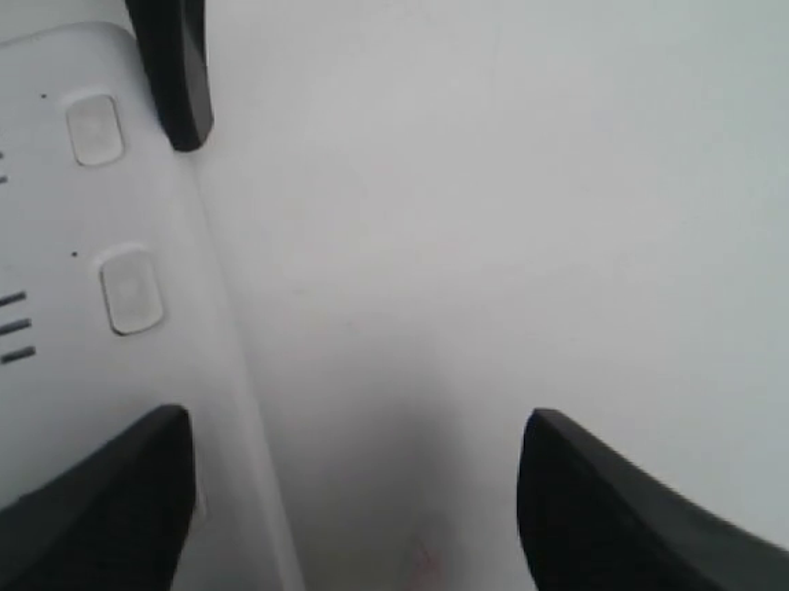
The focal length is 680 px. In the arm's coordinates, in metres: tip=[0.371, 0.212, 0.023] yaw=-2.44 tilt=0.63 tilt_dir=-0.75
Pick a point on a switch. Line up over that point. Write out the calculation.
Switch: pixel (134, 301)
Where the gripper would land: (364, 493)
Offset right in the picture ≈ -0.049 m
Offset up in the picture ≈ 0.038 m
Picture right, in the arm's axes = (cos(yaw), sin(yaw)) = (cos(-2.44), sin(-2.44)) = (-0.764, -0.645)
Picture up, in the arm's axes = (-sin(yaw), cos(yaw)) = (0.645, -0.764)
Move = offset right * picture right + offset up * picture up = -0.049 * (-0.764, -0.645) + 0.038 * (0.645, -0.764) = (0.062, 0.003) m
New position = tip + move = (0.371, 0.212) + (0.062, 0.003) = (0.433, 0.215) m
Distance to move = sqrt(0.062^2 + 0.003^2) = 0.062 m
Lined up before moving (within 0.02 m)? 0.062 >= 0.02, so no
